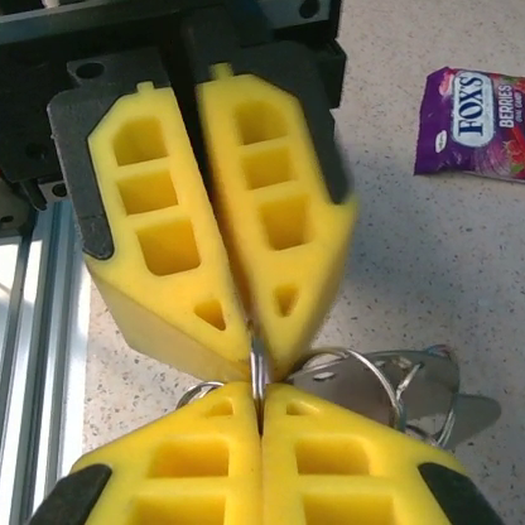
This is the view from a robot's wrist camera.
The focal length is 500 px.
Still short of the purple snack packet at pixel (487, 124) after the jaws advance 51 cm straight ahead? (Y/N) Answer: N
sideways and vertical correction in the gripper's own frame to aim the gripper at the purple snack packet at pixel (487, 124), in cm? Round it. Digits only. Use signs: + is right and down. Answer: (19, 3)
